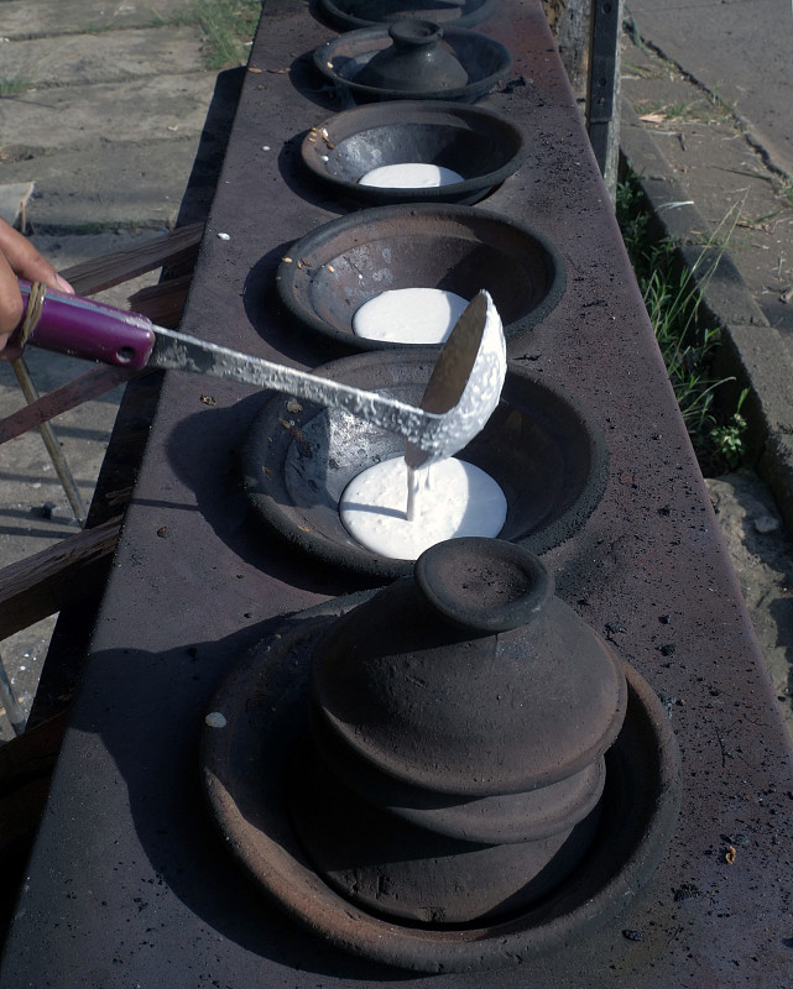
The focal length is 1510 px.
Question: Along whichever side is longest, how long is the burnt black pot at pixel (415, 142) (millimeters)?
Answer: 201

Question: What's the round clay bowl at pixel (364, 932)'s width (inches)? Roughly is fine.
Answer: 9

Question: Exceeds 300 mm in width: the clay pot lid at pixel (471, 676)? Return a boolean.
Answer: false

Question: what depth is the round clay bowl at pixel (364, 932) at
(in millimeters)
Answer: 673

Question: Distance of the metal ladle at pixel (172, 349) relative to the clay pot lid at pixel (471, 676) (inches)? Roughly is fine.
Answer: 10

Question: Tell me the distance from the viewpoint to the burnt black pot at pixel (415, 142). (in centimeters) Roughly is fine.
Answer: 137

